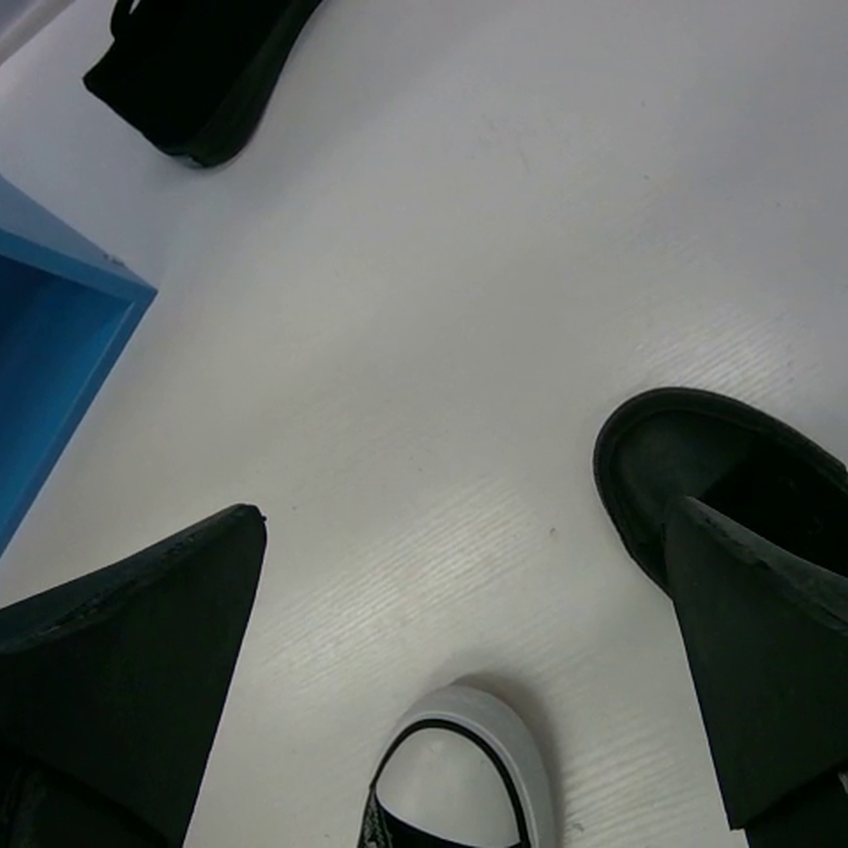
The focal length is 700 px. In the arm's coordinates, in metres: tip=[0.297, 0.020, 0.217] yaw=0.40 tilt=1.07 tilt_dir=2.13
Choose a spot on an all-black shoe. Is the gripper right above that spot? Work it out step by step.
All-black shoe: at (712, 460)
Where the gripper would land: (593, 533)
Gap right in the image ≈ 0.055 m
Gap up in the image ≈ 0.028 m
Image right, in the arm's axes = (cos(yaw), sin(yaw)) = (cos(0.40), sin(0.40)) = (0.921, 0.389)
Image up, in the arm's axes = (-sin(yaw), cos(yaw)) = (-0.389, 0.921)
Move = gap right × image right + gap up × image up = 0.055 × (0.921, 0.389) + 0.028 × (-0.389, 0.921) = (0.040, 0.047) m
Goal = tip + move = (0.297, 0.020) + (0.040, 0.047) = (0.337, 0.067) m
Distance to move = √(0.040² + 0.047²) = 0.062 m
Lined up (within 0.02 m)? 0.062 ≥ 0.02, so no
